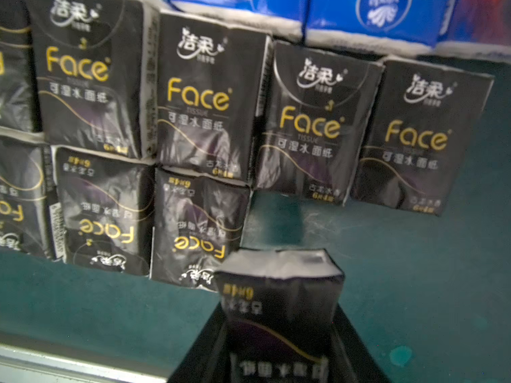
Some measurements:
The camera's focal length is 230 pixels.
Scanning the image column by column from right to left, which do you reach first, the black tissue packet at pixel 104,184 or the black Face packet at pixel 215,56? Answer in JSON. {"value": "the black Face packet"}
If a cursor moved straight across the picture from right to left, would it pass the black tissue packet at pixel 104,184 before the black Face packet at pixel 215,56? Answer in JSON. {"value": "no"}
